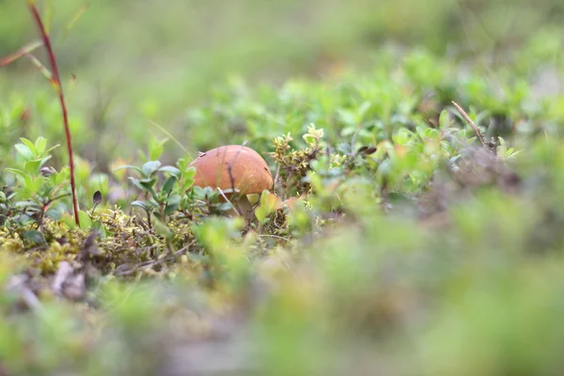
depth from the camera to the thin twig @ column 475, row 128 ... 26.0 inches
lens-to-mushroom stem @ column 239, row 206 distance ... 26.2 inches
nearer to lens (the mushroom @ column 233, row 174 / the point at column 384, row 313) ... The point at column 384, row 313
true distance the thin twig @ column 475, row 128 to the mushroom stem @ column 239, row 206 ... 7.5 inches
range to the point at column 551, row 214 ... 19.4 inches
